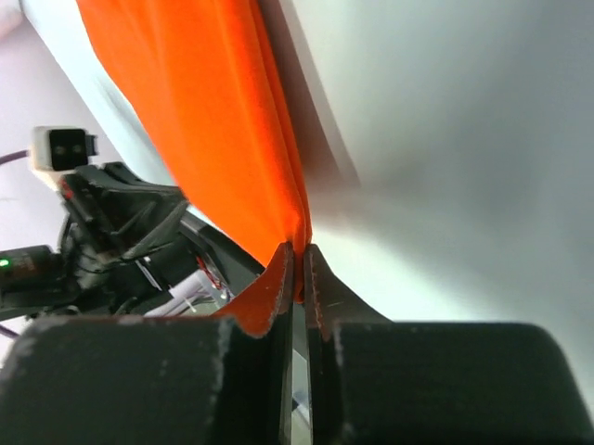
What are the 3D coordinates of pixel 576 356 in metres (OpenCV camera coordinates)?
(0.093, 0.042, 0.115)

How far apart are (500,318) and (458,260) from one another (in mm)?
28

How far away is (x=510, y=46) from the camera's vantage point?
8.1 cm

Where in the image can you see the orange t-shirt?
(214, 121)

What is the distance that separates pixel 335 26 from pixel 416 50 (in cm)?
3.2

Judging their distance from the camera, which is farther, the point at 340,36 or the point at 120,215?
the point at 120,215

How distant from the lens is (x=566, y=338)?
11.4cm

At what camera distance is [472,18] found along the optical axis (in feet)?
0.274

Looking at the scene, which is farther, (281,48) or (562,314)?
(281,48)

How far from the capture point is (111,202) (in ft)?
1.125

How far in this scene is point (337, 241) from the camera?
7.74 inches

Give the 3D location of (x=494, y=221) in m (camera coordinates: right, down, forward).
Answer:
(0.063, -0.003, 0.111)

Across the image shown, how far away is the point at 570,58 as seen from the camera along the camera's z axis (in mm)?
73

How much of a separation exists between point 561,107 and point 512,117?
0.012m

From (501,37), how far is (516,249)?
64mm

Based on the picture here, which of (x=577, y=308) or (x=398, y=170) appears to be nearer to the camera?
(x=577, y=308)

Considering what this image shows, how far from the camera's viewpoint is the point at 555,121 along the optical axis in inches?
3.24

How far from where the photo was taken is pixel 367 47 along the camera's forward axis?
112 mm
